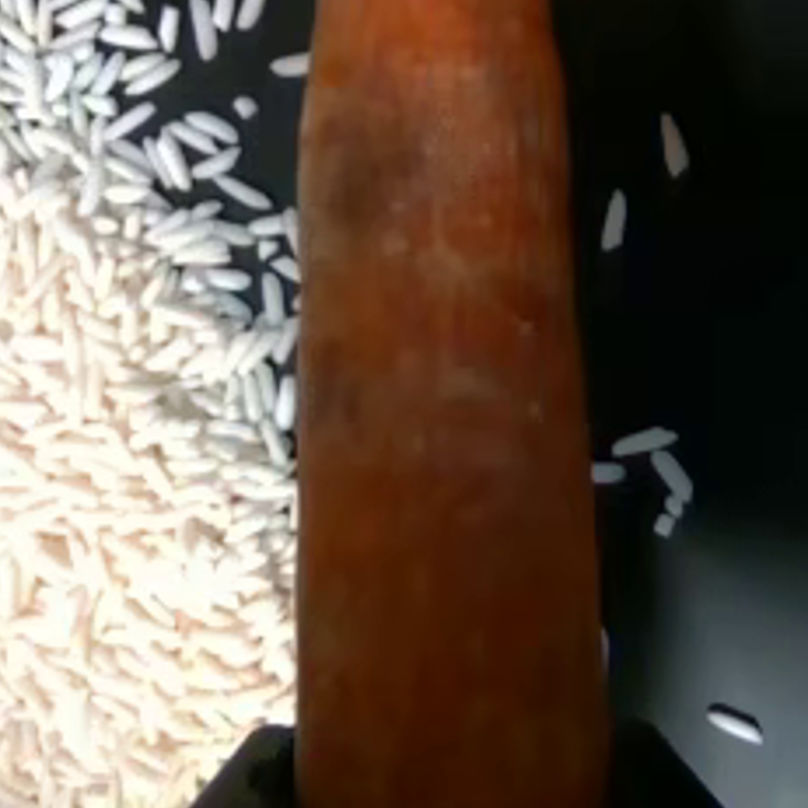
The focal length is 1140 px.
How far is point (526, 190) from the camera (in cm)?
8.4
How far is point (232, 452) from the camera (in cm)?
12.9
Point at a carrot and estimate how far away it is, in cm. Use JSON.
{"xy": [452, 673], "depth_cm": 7.6}
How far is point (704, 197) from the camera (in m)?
0.112
